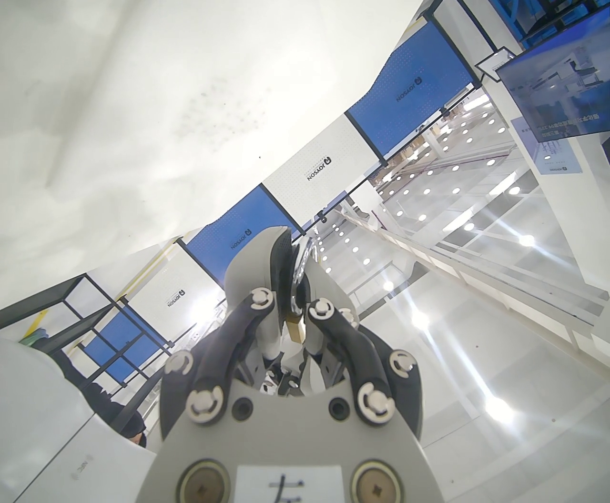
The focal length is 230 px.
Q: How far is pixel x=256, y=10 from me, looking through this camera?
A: About 0.4 feet from the camera.
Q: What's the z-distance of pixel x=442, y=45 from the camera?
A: Roughly 8.7 feet.
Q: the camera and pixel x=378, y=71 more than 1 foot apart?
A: Yes
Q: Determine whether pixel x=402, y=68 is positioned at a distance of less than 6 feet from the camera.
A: No
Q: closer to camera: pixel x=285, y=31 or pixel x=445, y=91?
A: The nearer one is pixel x=285, y=31.
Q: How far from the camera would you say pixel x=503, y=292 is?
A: Somewhere near 19.4 feet.
